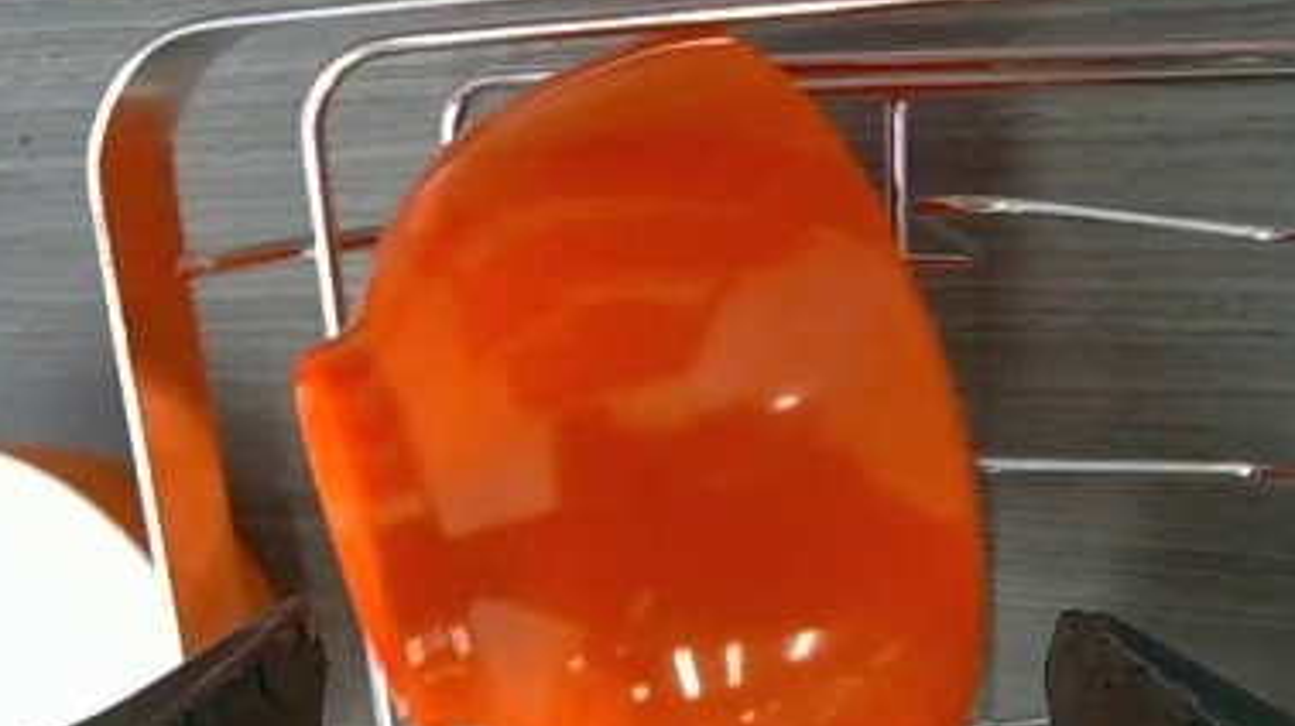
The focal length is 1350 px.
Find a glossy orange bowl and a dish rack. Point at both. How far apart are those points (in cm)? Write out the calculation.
Glossy orange bowl: pixel (632, 419), depth: about 14.4 cm
Dish rack: pixel (882, 39), depth: about 23.6 cm
Offset across the image: about 8.0 cm
Depth offset = 23.6 - 14.4 = 9.2 cm
Distance = sqrt(offset across the image^2 + depth offset^2) = sqrt(8.0^2 + 9.2^2) = 12.2 cm
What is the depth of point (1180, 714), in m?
0.114
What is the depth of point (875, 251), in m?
0.144
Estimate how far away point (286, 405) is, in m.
0.307
